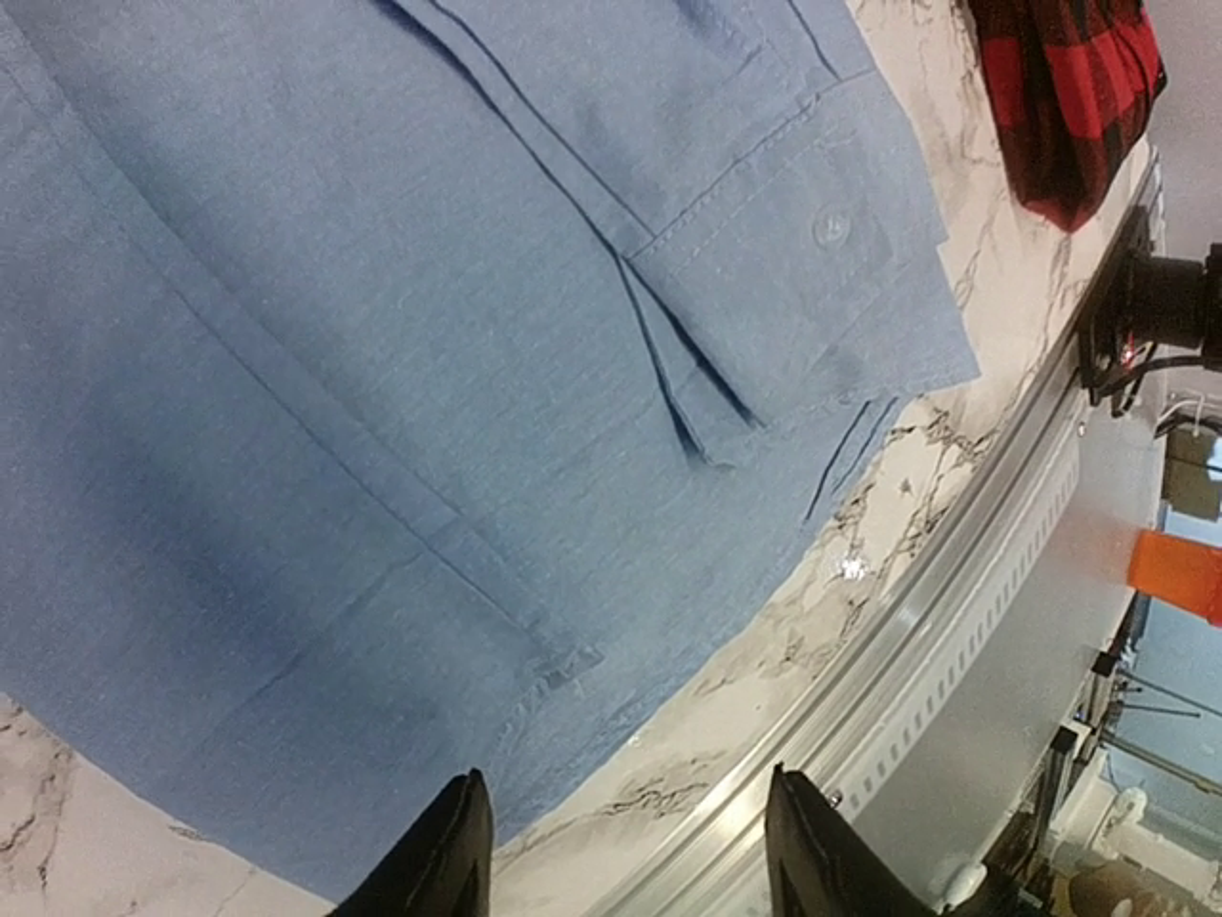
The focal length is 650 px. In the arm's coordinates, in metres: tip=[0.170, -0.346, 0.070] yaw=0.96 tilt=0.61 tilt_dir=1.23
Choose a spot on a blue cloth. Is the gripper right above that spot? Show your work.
Blue cloth: at (451, 363)
Going straight down, the gripper lands at: (490, 656)
Offset right in the picture ~ -0.001 m
Offset up in the picture ~ 0.065 m
Picture right, in the arm's axes = (cos(yaw), sin(yaw)) = (cos(0.96), sin(0.96)) = (0.574, 0.819)
Picture up, in the arm's axes = (-sin(yaw), cos(yaw)) = (-0.819, 0.574)
Move = offset right * picture right + offset up * picture up = -0.001 * (0.574, 0.819) + 0.065 * (-0.819, 0.574) = (-0.054, 0.036) m
Goal = tip + move = (0.170, -0.346) + (-0.054, 0.036) = (0.116, -0.310) m
Distance to move = sqrt((-0.054)**2 + 0.036**2) = 0.065 m
Lined up (within 0.02 m)? 0.065 >= 0.02, so no
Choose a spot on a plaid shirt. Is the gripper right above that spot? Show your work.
Plaid shirt: at (1075, 77)
Going straight down, the gripper lands at: (490, 656)
Offset right in the picture ~ 0.219 m
Offset up in the picture ~ 0.170 m
Picture right, in the arm's axes = (cos(yaw), sin(yaw)) = (cos(0.96), sin(0.96)) = (0.574, 0.819)
Picture up, in the arm's axes = (-sin(yaw), cos(yaw)) = (-0.819, 0.574)
Move = offset right * picture right + offset up * picture up = 0.219 * (0.574, 0.819) + 0.170 * (-0.819, 0.574) = (-0.014, 0.277) m
Goal = tip + move = (0.170, -0.346) + (-0.014, 0.277) = (0.156, -0.069) m
Distance to move = sqrt((-0.014)**2 + 0.277**2) = 0.277 m
Lined up (within 0.02 m)? 0.277 >= 0.02, so no
